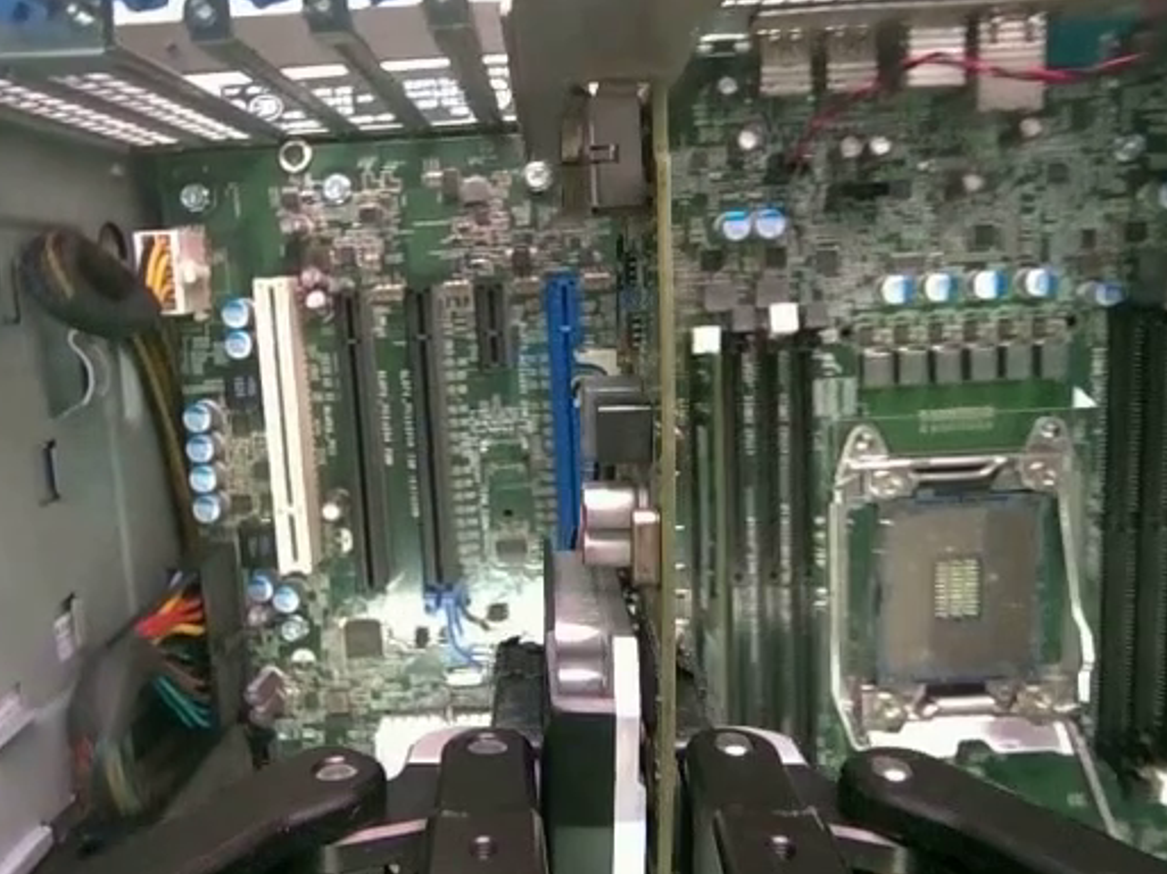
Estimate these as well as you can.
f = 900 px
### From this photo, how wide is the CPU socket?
About 0.075 m, judging by the image.

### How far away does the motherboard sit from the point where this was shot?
0.268 m.

